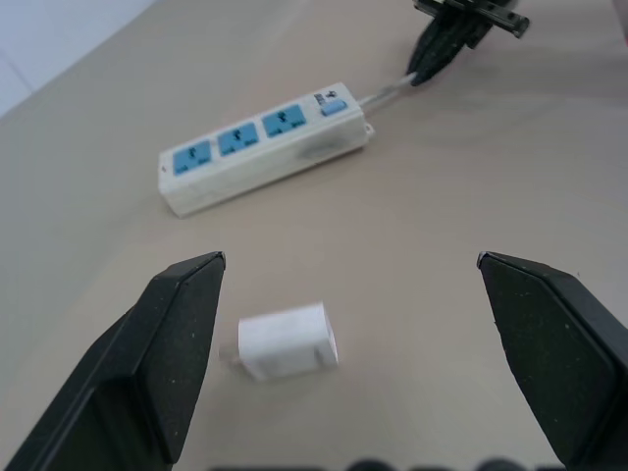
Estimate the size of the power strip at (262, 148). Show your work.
Actual span ≈ 16.5 cm
Opposite edges: (159, 190), (361, 109)
Span in the image = sqrt((361 - 159)^2 + (190 - 109)^2) = 218 px
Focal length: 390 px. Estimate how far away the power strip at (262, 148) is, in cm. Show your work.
Depth = focal length * actual span / span in the image = 390 * 16.5 / 218 = 29.5 cm
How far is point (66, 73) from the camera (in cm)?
56.5
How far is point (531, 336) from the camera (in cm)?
7.9
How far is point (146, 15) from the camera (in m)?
0.68
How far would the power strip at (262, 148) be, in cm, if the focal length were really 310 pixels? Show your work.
Depth = focal length * actual span / span in the image = 310 * 16.5 / 218 = 23.5 cm
